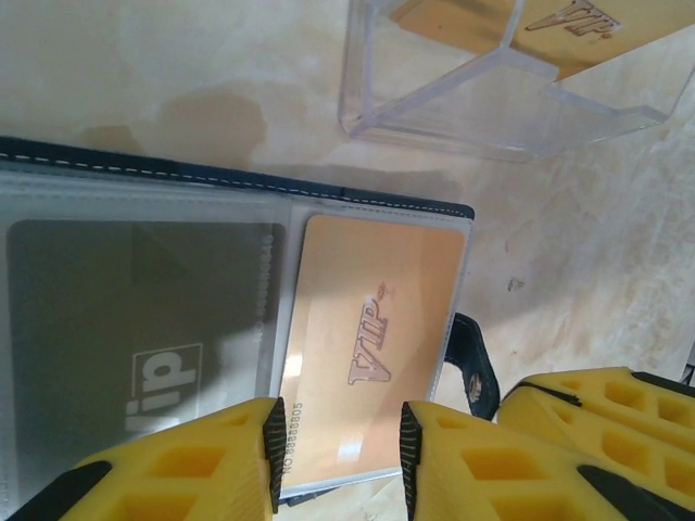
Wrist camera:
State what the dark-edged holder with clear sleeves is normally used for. Storing and carrying cards.
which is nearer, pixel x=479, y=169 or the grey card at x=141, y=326 The grey card at x=141, y=326
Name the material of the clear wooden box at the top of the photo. It's clear plastic, not wood.
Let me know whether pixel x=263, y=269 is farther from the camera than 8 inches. No
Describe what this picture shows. Yellow gripper fingers are positioned over an open card holder with a grey card and a gold card in its clear sleeves, near a clear plastic box containing another gold card on a pale, marbled surface.
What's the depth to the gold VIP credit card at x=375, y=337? 5.1 inches
